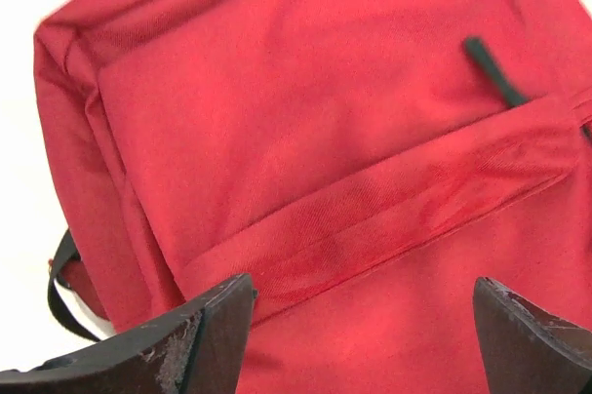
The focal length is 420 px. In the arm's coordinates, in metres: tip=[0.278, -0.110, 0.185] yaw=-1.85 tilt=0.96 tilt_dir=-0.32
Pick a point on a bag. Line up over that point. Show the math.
Bag: pixel (369, 147)
Where the gripper would land: (350, 281)
Offset right in the picture ≈ 0.008 m
Offset up in the picture ≈ 0.069 m
Picture right, in the arm's axes = (cos(yaw), sin(yaw)) = (cos(-1.85), sin(-1.85)) = (-0.276, -0.961)
Picture up, in the arm's axes = (-sin(yaw), cos(yaw)) = (0.961, -0.276)
Move = offset right × picture right + offset up × picture up = 0.008 × (-0.276, -0.961) + 0.069 × (0.961, -0.276) = (0.064, -0.027) m
Target = tip + move = (0.278, -0.110) + (0.064, -0.027) = (0.342, -0.137) m
Length of the move = √(0.064² + (-0.027)²) = 0.069 m
Lined up already (within 0.02 m)? 0.069 ≥ 0.02, so no
